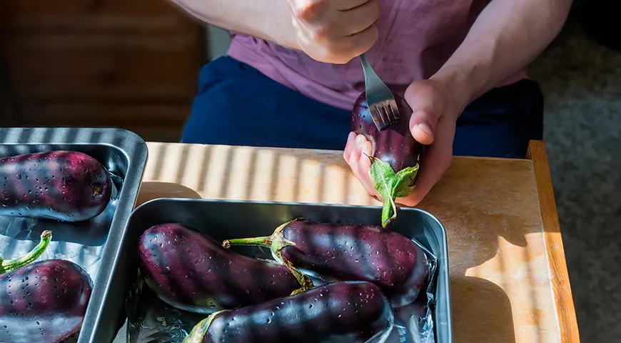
Input: I'd like the distance from the camera to the purple eggplant at (350, 255). Answer in mm. Just the number.
Output: 1051
Input: Work out how long the purple eggplant at (350, 255) is. Answer in mm. Just the number.
Output: 228
Input: distance from camera to the metal fork in mm? Just the number.
Output: 1173
